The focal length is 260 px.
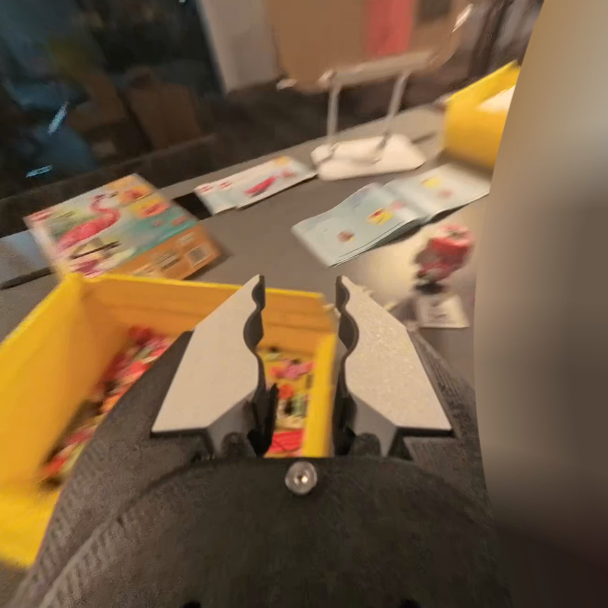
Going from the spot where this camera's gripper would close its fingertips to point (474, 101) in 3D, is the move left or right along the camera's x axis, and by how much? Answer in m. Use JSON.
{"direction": "right", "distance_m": 0.376}

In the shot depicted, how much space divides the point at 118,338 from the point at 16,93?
4261 millimetres

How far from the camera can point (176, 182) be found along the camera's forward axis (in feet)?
6.750

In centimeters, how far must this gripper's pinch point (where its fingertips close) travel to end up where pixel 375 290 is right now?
23.6

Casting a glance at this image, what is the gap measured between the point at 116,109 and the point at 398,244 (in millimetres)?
2902

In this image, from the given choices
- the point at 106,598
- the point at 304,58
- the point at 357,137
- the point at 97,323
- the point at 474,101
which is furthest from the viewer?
the point at 357,137

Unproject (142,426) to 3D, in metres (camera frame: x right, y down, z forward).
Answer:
(-0.040, 0.030, 0.062)

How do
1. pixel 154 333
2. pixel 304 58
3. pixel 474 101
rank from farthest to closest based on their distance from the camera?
pixel 474 101 → pixel 304 58 → pixel 154 333

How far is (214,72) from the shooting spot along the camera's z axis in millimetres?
3235

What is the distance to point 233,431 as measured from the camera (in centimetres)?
6.5

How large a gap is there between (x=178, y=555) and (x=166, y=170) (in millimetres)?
2702

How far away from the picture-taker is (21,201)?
2161 millimetres

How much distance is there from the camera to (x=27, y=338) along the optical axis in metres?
0.244

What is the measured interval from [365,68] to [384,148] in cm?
18.9

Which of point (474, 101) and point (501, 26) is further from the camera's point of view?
point (501, 26)

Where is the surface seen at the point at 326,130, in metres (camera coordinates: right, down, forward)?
(0.205, -1.586, 2.338)

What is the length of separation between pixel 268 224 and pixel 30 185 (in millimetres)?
3104

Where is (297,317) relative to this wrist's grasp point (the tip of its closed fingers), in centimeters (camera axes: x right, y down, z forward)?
(-0.7, 2.9, 11.4)

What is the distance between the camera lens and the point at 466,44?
3644 mm

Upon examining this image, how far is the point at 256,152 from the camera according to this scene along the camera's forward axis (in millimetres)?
2214

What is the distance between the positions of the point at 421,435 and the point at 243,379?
1.93 inches

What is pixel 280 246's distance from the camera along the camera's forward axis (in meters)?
0.436

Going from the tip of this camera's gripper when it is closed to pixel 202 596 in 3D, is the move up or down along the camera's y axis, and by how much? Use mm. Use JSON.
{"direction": "down", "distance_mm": 58}

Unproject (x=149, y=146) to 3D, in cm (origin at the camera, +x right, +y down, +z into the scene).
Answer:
(-147.0, -149.7, 242.4)

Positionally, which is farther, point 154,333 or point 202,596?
point 154,333

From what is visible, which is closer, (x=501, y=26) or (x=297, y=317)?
(x=297, y=317)

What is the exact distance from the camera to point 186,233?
381mm
